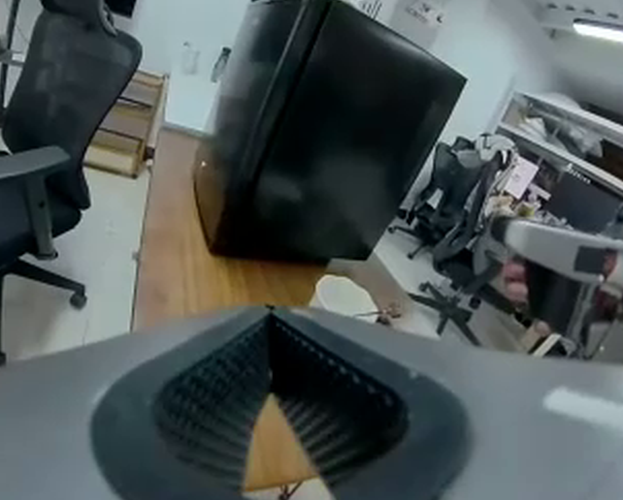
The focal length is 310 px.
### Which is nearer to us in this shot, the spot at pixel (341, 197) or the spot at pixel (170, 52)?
the spot at pixel (341, 197)

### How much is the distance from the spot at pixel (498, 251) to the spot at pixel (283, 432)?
63.8 inches

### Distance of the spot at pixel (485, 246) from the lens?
66.8 inches

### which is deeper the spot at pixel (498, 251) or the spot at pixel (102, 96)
the spot at pixel (498, 251)

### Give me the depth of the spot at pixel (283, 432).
15.1 inches

